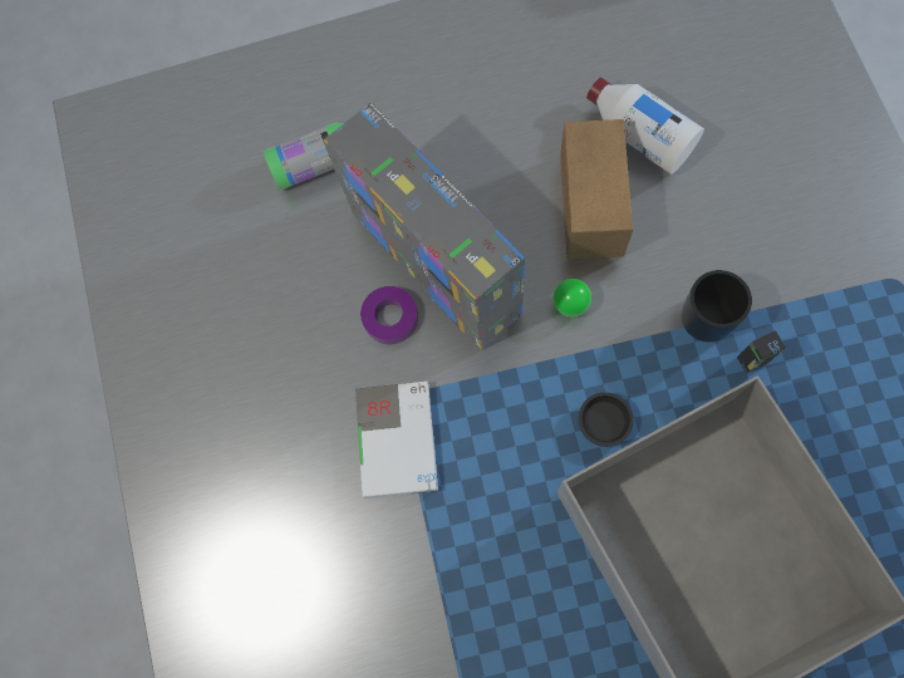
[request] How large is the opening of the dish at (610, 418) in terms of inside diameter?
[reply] 0.052 m
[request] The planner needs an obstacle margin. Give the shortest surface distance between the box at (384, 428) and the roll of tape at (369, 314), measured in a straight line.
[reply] 0.052 m
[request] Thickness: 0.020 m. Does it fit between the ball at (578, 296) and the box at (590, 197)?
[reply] yes
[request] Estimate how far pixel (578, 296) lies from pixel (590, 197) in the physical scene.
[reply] 0.109 m
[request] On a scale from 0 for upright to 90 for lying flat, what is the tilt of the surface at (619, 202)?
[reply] 90°
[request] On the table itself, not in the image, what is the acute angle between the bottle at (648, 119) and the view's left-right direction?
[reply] 40°
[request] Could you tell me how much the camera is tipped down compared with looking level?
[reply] 73°
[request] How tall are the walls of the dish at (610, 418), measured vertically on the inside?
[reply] 0.013 m
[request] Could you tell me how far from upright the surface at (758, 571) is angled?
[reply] 90°
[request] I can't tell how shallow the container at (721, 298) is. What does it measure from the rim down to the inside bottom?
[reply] 0.057 m
